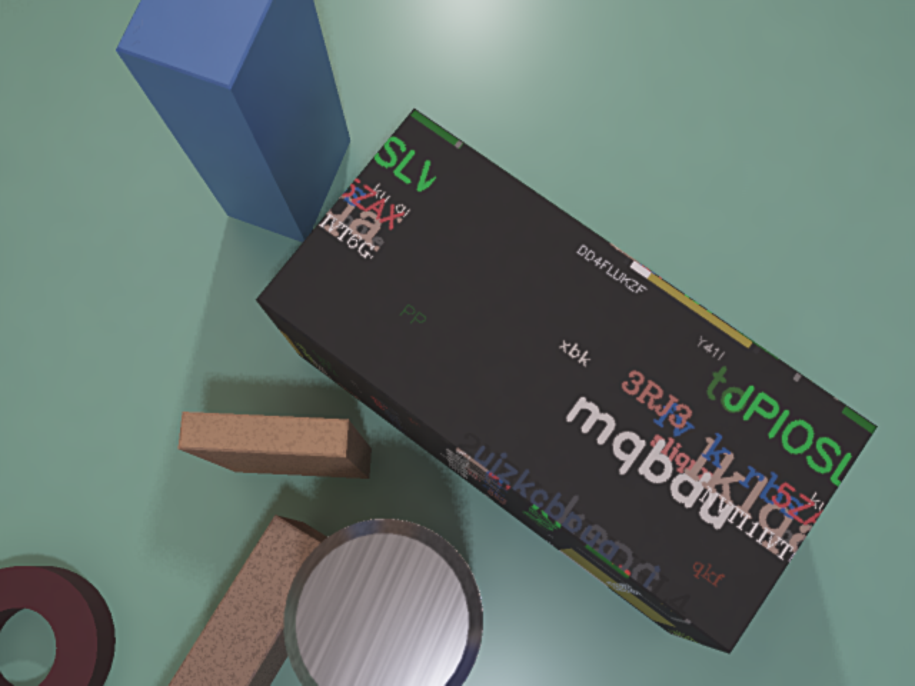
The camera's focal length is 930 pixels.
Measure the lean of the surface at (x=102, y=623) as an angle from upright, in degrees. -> 1 deg.
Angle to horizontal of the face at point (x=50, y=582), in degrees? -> 1 deg.
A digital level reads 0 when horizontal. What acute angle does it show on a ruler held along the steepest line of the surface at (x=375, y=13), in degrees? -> 0 deg.
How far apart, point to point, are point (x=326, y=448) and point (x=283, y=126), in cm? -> 11.5 cm.
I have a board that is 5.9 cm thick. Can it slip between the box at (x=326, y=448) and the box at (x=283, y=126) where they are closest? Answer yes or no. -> Yes.
